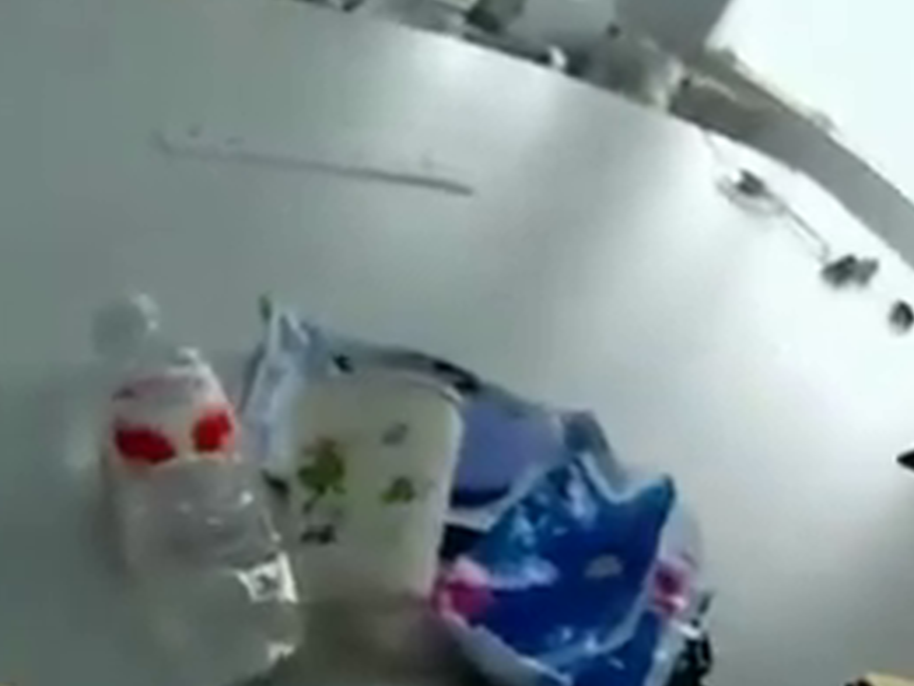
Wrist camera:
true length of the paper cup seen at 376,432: 85 mm
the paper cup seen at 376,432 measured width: 60 mm
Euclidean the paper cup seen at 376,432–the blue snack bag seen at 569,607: 106 mm
